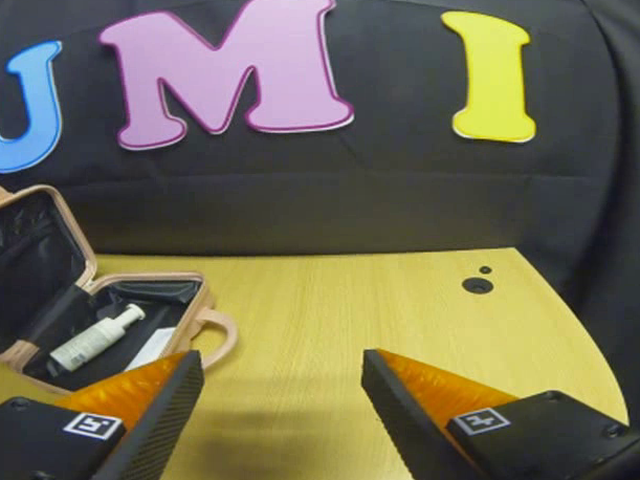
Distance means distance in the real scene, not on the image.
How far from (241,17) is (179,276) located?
479mm

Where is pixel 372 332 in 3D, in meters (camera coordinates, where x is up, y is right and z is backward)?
(-0.151, 0.078, -0.461)

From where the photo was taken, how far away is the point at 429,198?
1.822ft

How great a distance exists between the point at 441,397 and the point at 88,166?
63.9 cm

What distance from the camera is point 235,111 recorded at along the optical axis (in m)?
0.454

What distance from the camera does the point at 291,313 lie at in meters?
0.505

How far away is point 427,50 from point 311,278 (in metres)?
0.475

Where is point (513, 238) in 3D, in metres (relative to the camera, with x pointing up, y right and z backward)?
(0.002, 0.409, -0.613)

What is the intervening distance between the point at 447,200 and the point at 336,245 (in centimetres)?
23.0

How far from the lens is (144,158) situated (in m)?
0.489

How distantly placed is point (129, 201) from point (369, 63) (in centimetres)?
50.0

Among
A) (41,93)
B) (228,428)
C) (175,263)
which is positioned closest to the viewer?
(228,428)

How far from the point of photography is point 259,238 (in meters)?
0.623

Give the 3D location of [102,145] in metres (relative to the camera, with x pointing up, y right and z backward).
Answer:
(0.189, -0.372, -0.464)

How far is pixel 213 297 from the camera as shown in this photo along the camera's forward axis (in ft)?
1.794

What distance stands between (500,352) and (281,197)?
0.444 metres

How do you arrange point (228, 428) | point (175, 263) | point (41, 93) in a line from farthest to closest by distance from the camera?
point (175, 263) > point (41, 93) > point (228, 428)

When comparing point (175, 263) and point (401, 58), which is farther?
point (175, 263)

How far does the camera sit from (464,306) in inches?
19.51

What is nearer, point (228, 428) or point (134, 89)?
point (228, 428)

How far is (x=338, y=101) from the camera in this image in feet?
1.475

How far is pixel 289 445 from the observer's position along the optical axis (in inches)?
11.54

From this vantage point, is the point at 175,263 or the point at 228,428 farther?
the point at 175,263
